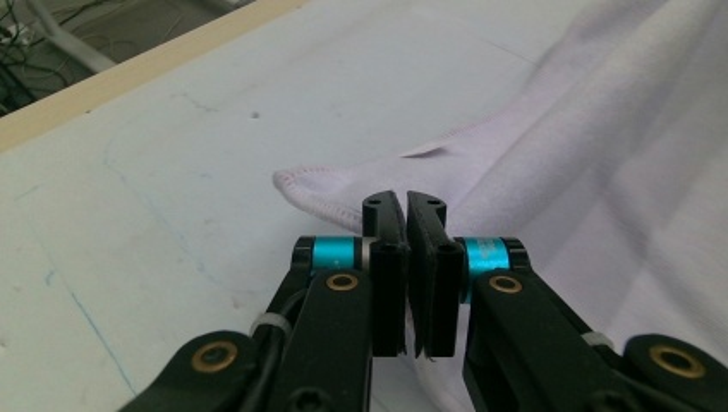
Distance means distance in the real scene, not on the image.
Calculate the distance from the spot at (67, 148) to the spot at (512, 248).
=> About 11.2 inches.
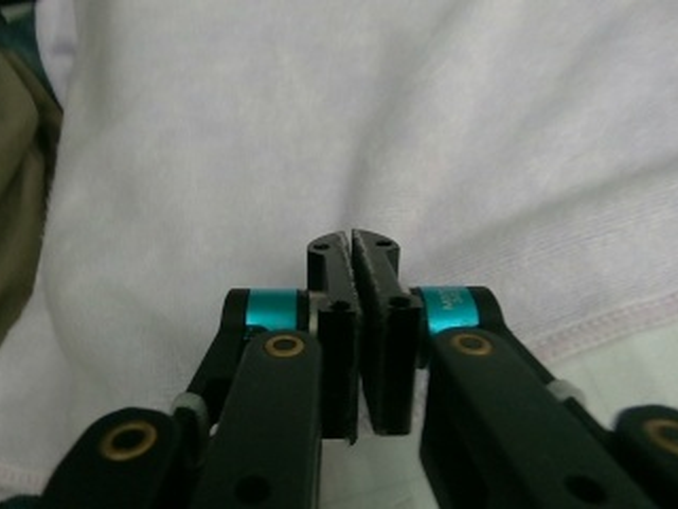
Calculate the distance from the spot at (460, 170) to the spot at (365, 215).
=> About 1.2 inches.
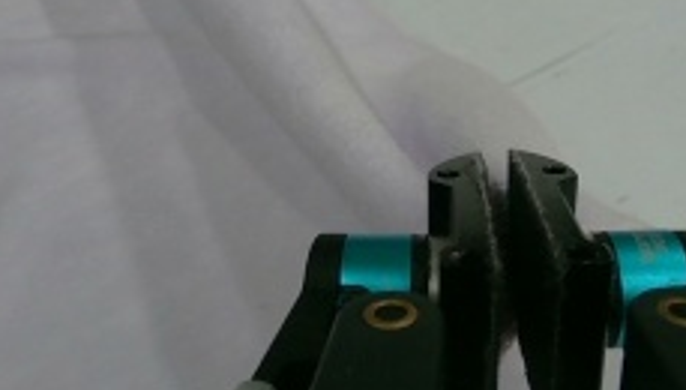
Calculate the distance from the spot at (226, 76) to the spot at (441, 91).
=> About 3.2 inches.
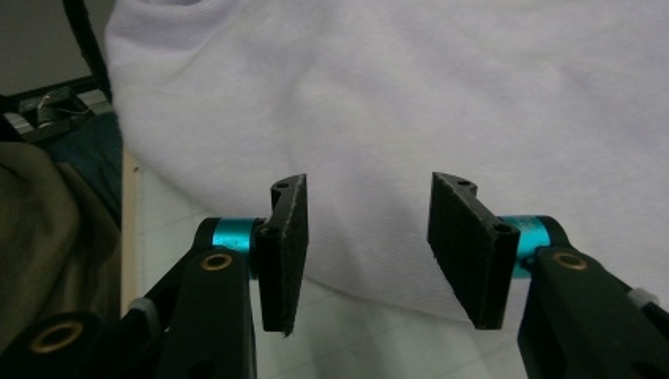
Calculate the distance from the spot at (97, 177) to the spot at (313, 111).
=> About 9.1 inches.
